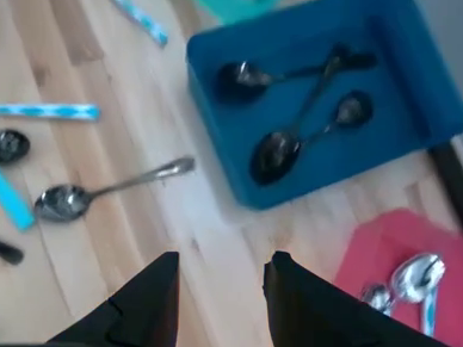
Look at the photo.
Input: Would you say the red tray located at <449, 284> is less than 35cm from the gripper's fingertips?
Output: Nope
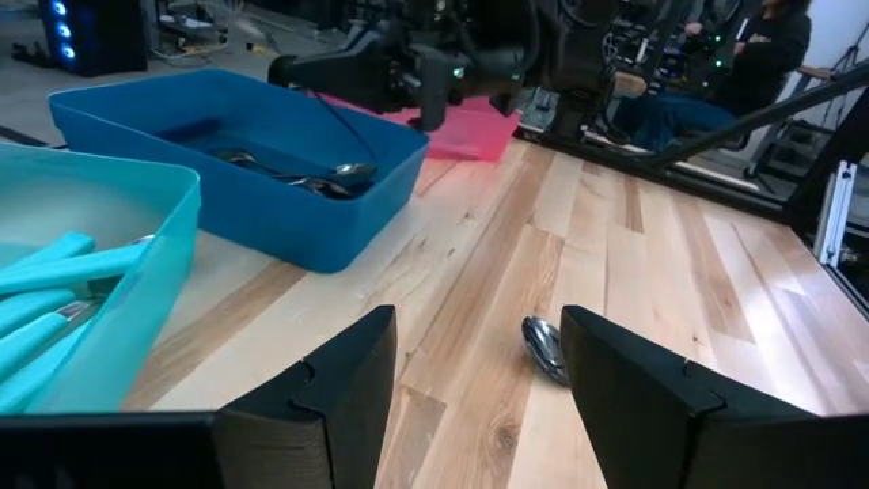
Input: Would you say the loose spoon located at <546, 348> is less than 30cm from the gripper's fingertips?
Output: Yep
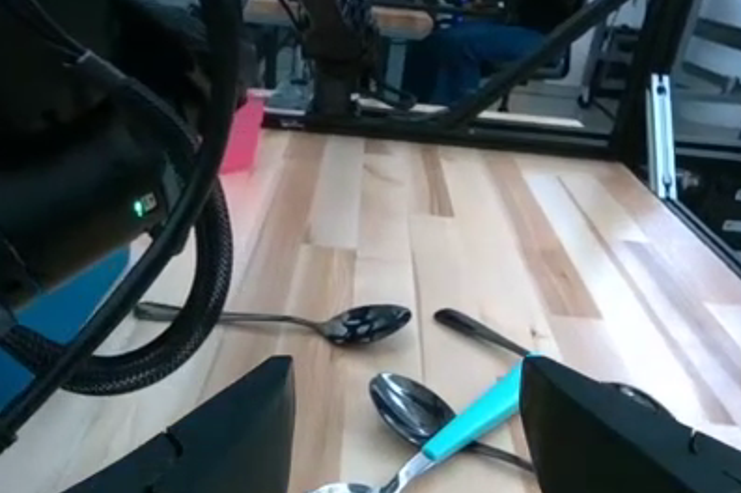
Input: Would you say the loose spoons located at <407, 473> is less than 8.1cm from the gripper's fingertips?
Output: Nope
